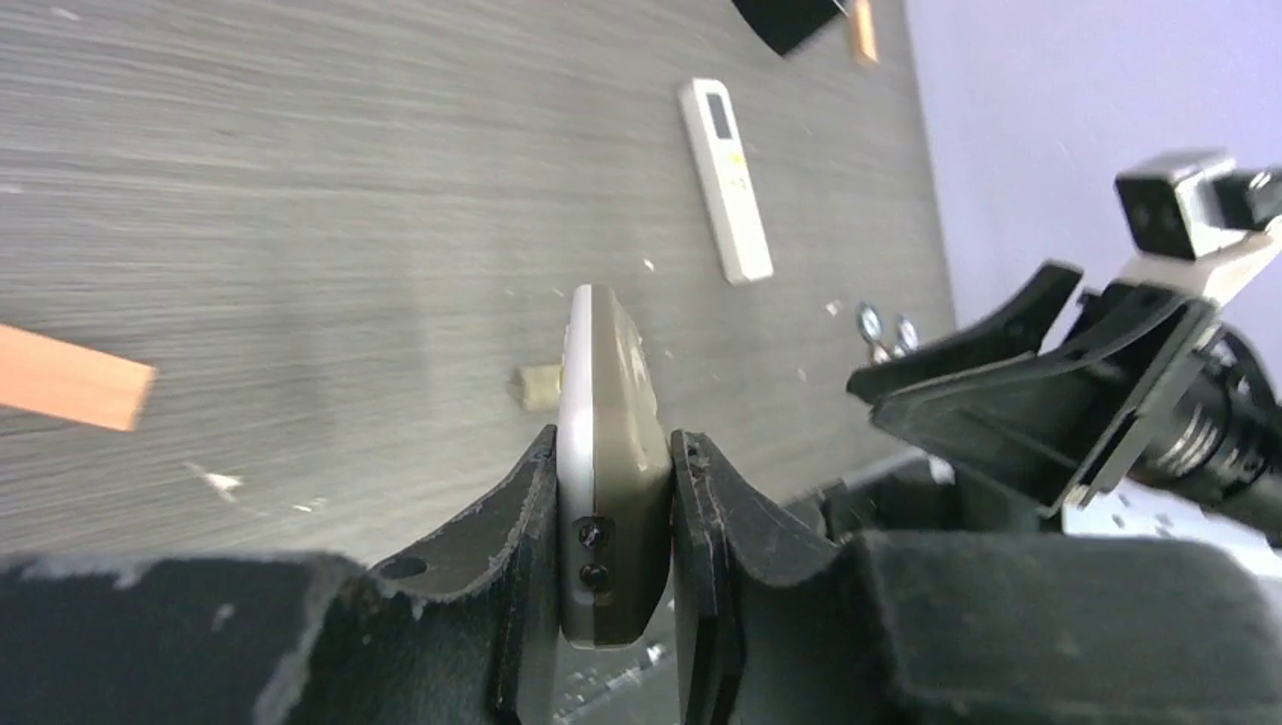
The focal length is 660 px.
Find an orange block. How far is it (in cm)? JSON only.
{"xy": [64, 381], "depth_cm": 22.4}
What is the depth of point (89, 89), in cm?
24.9
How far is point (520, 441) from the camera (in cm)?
36.0
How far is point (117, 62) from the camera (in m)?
0.256
